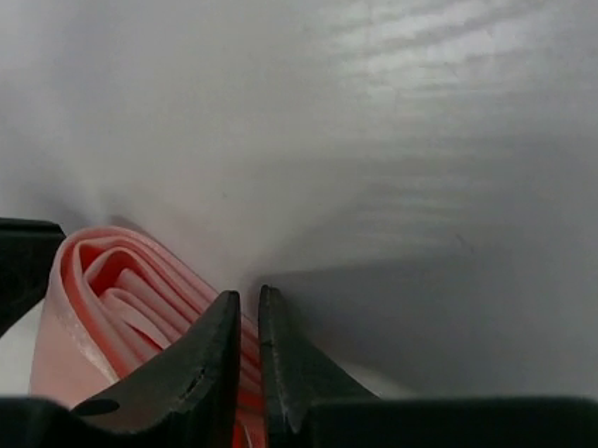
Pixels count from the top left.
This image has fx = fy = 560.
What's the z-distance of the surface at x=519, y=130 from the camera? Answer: Approx. 105 mm.
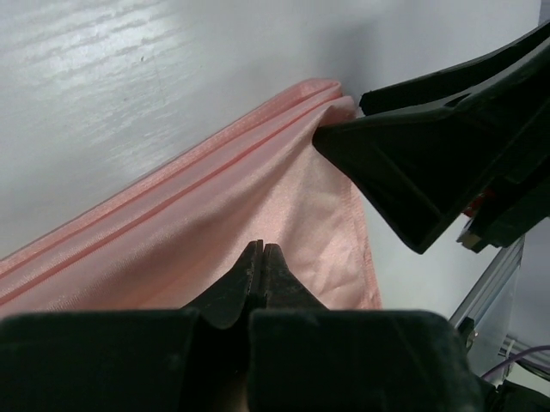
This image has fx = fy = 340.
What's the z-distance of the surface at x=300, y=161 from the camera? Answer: Approx. 186 mm.
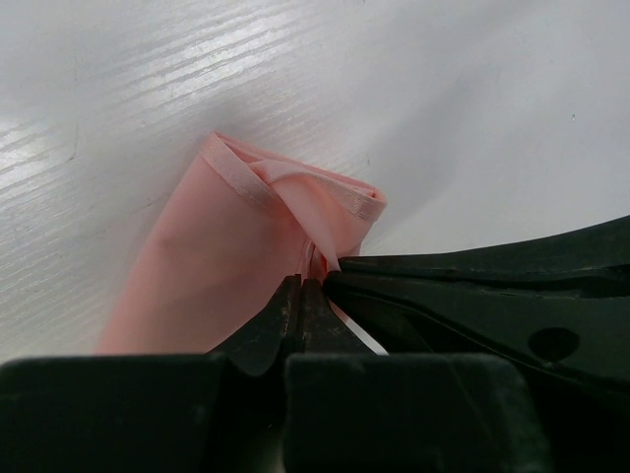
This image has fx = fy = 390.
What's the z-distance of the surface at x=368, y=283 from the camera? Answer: Approx. 116 mm.
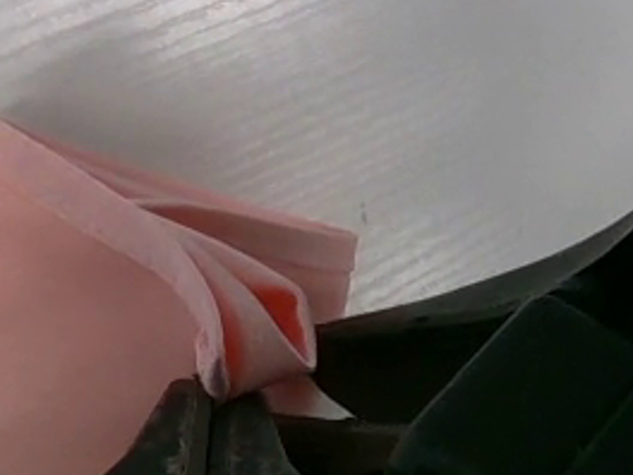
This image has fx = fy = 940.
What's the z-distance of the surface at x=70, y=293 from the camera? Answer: Approx. 166 mm.
